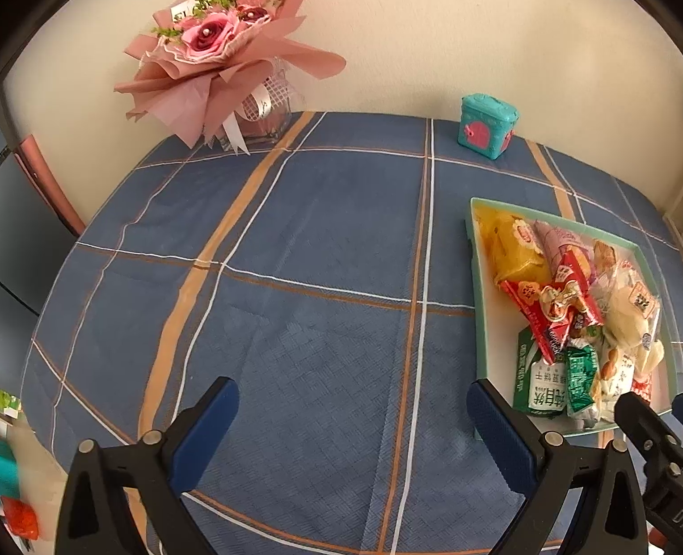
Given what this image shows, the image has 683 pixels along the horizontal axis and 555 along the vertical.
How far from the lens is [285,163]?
0.368 meters

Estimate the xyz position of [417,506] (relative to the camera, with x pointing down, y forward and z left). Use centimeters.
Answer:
(16.0, 13.7, -5.3)

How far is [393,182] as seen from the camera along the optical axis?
1.056 ft

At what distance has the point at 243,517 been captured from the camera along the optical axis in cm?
13.7

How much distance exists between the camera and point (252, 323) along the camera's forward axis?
0.766 ft

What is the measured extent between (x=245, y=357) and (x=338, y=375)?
3.16 inches

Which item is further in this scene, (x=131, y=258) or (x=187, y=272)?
(x=131, y=258)

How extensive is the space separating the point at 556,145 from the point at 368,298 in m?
0.519

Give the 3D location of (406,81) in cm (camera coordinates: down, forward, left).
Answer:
(-35.6, 39.1, -11.3)

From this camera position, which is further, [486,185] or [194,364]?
[486,185]

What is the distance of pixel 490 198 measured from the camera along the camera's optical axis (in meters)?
0.297

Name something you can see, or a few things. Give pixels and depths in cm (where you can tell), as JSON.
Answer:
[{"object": "glass vase", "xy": [275, 119]}, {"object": "tray", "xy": [476, 297], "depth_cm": 21.8}]

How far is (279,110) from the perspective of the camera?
1.340 feet

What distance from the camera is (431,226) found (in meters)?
0.279

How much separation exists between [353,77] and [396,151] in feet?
0.661

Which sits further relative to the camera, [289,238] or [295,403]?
[289,238]

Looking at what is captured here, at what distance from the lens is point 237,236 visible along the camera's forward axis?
0.296 metres

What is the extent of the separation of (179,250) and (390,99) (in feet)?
1.426
